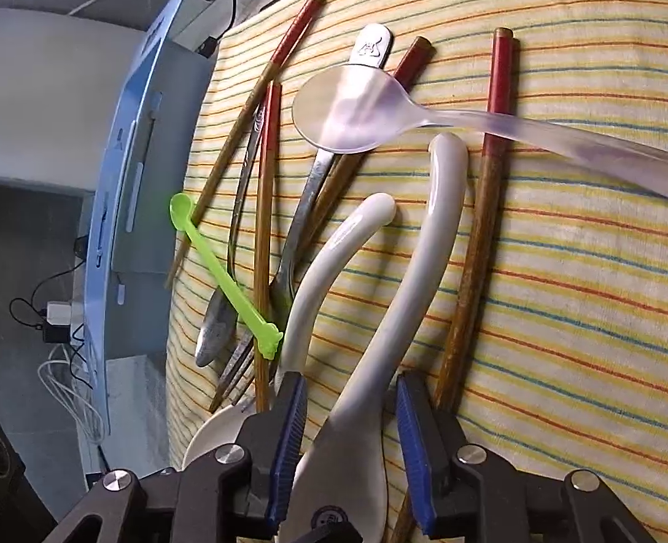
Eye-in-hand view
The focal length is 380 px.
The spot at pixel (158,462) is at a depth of 37.0 centimeters.
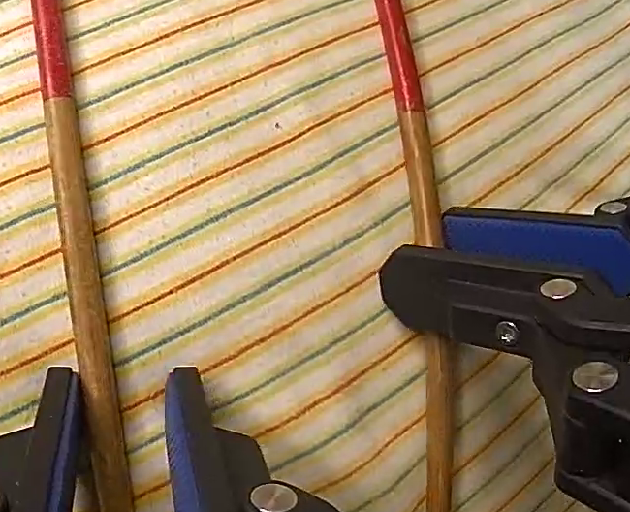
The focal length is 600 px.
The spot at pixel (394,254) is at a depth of 13.6 centimeters.
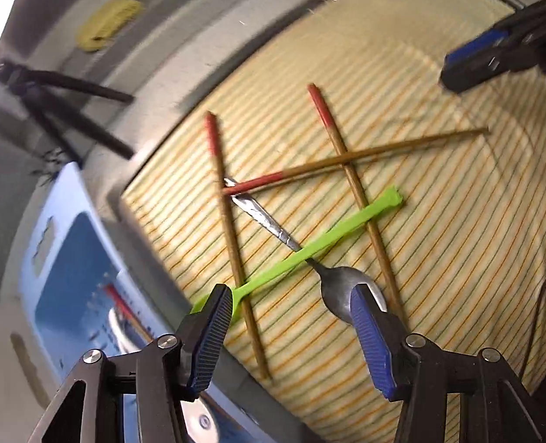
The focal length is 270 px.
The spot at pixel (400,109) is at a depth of 19.2 centimeters.
